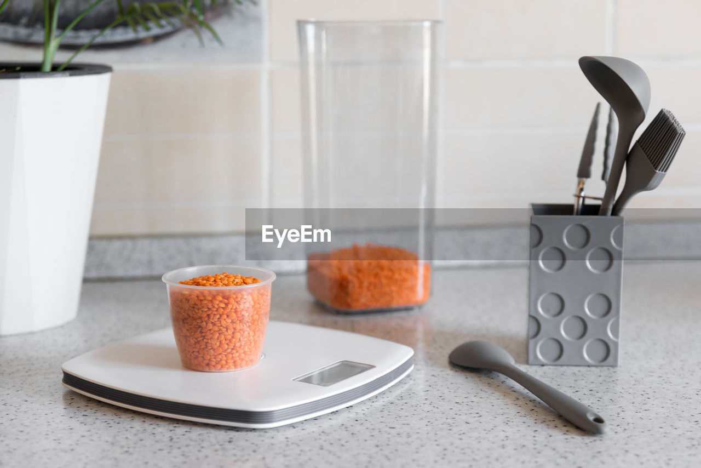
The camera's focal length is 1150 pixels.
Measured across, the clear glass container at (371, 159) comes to 0.11 m.
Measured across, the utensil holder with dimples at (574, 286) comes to 0.07 m.
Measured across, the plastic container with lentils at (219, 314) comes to 0.07 m.
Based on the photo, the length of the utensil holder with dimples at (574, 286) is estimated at 0.12 m.
